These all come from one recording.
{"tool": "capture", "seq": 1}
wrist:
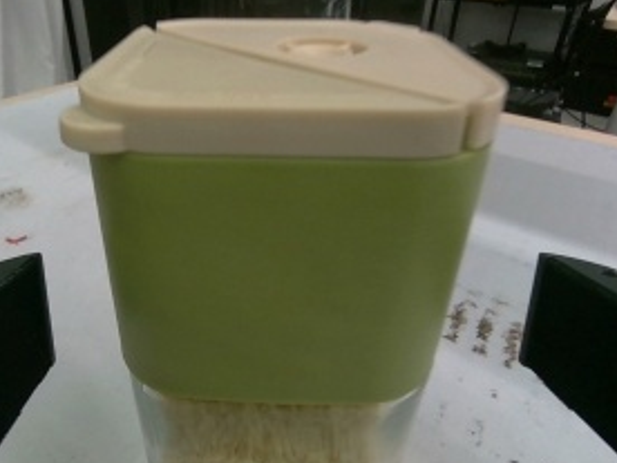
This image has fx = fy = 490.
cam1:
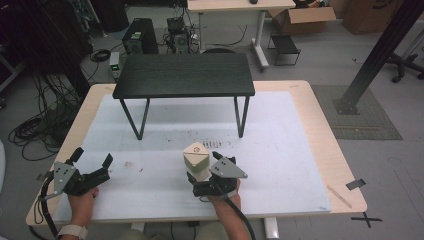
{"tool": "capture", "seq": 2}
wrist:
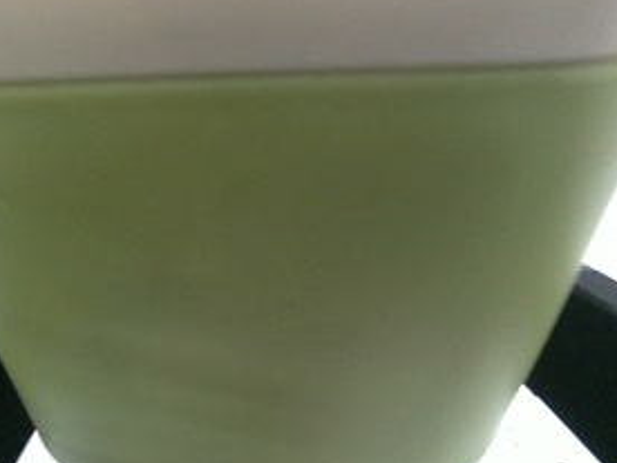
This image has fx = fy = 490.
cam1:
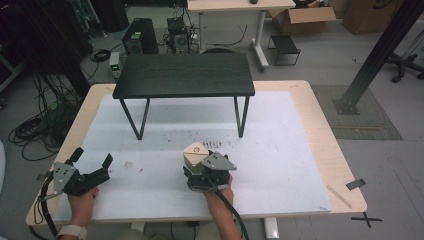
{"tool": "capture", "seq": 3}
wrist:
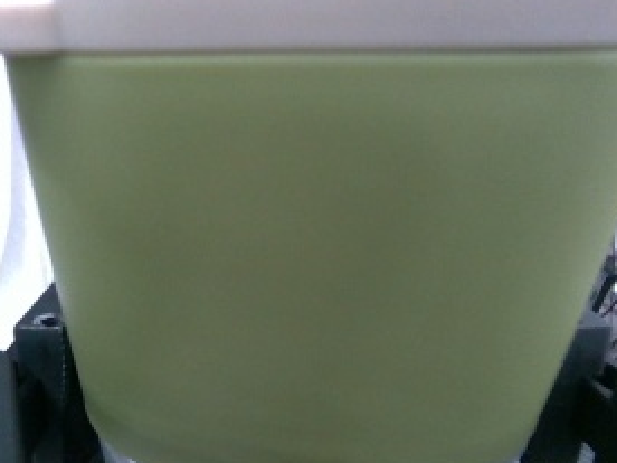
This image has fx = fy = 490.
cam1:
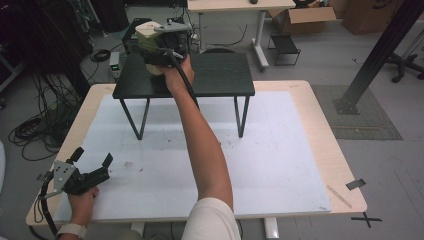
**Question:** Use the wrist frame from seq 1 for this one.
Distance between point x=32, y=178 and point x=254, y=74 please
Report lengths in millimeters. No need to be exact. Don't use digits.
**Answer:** two hundred ninety millimetres

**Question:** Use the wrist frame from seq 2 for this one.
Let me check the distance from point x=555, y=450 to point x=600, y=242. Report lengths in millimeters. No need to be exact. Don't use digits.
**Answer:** one hundred five millimetres

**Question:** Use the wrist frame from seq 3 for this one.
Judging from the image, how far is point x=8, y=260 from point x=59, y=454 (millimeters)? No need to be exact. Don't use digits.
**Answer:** one thousand six hundred twenty-two millimetres

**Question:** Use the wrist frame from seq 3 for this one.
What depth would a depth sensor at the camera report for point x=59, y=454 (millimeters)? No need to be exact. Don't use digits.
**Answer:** seventy-six millimetres

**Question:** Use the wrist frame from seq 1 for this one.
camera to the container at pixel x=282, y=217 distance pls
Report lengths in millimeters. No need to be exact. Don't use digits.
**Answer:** sixty-seven millimetres

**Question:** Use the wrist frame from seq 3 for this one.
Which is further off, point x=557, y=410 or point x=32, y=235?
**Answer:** point x=32, y=235

